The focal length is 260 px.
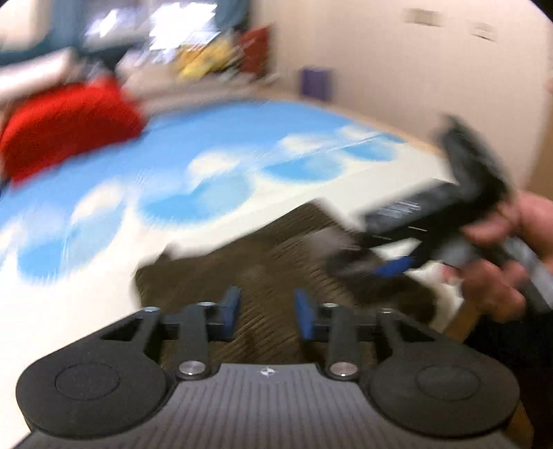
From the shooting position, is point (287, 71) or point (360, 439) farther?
point (287, 71)

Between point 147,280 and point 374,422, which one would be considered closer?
point 374,422

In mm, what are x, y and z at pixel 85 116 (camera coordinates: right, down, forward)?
(-604, -375, 620)

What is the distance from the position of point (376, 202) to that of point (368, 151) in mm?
322

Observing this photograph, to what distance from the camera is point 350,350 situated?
0.068m

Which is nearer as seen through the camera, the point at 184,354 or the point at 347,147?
the point at 184,354

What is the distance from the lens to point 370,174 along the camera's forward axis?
0.634 metres

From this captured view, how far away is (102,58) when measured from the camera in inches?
27.36

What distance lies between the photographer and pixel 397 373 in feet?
0.177

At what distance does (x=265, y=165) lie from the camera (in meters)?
0.641

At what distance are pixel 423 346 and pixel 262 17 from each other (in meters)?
2.073

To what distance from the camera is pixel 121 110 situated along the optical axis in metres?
0.703

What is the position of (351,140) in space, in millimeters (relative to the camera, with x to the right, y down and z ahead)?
(288, -319, 836)

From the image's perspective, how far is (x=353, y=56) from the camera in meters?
1.272

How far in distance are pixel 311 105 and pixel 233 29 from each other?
1128 millimetres

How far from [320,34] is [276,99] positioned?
654mm

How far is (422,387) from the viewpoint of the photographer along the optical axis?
4.7 cm

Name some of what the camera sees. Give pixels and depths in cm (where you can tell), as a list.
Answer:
- bed sheet [214,152]: 70.7 cm
- brown ribbed pants [277,256]
- red knit garment [66,128]: 59.7 cm
